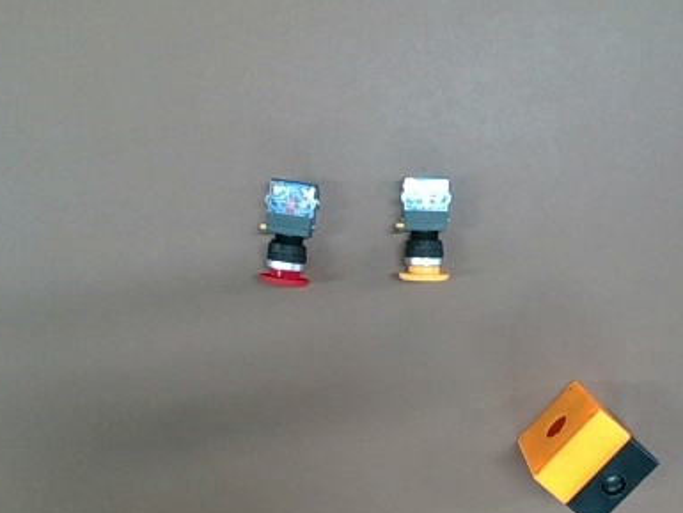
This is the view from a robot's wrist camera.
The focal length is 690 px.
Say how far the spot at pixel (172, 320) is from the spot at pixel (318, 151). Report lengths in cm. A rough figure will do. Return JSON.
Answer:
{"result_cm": 17}
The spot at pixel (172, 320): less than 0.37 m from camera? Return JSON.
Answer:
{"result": false}
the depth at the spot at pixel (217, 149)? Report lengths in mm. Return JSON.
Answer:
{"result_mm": 540}
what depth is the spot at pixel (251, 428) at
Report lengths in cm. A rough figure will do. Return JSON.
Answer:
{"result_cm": 57}
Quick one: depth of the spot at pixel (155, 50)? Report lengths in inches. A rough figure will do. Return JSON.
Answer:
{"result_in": 21}
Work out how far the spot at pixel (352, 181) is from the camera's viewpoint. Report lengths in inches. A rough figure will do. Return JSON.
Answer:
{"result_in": 21}
